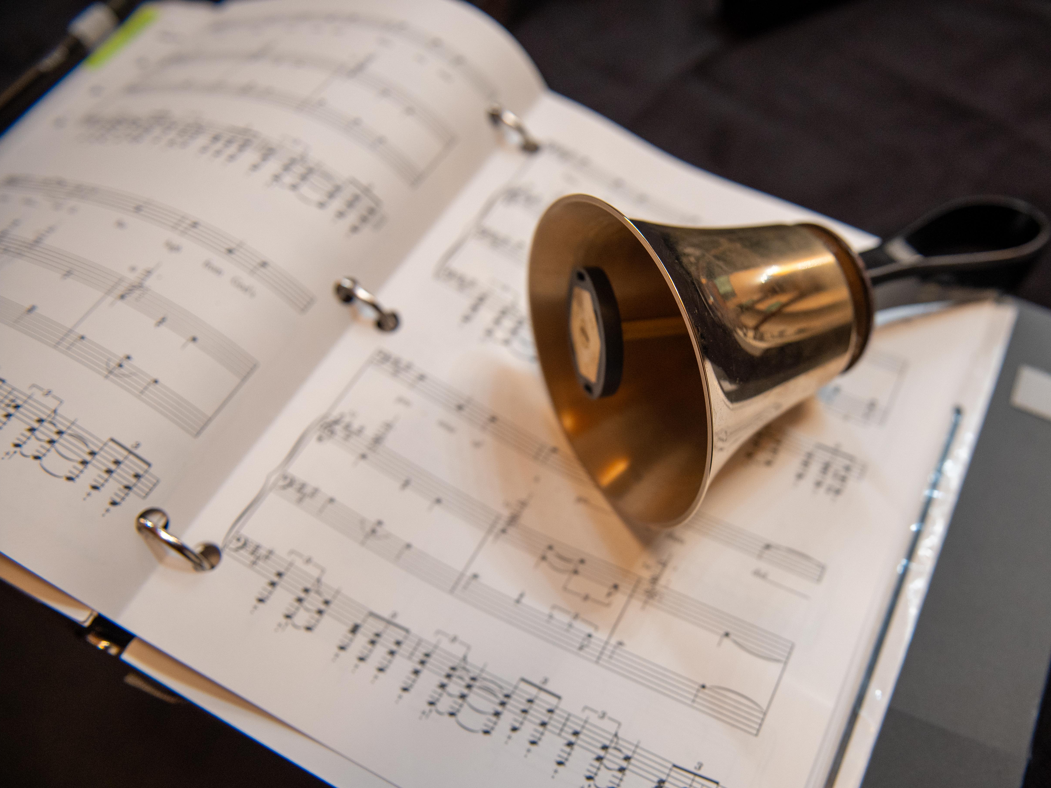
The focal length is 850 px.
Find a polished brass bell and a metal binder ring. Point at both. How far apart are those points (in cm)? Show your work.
Polished brass bell: pixel (684, 341), depth ~ 28.3 cm
Metal binder ring: pixel (166, 538), depth ~ 24.4 cm
Difference in the image plane ~ 16.2 cm
Depth difference = 28.3 - 24.4 = 3.9 cm
Straight-line distance = sqrt(difference in the image plane**2 + depth difference**2) = sqrt(16.2**2 + 3.9**2) = 16.7 cm
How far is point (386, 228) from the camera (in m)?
0.300
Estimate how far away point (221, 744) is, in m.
0.271
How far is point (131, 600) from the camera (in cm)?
24.5
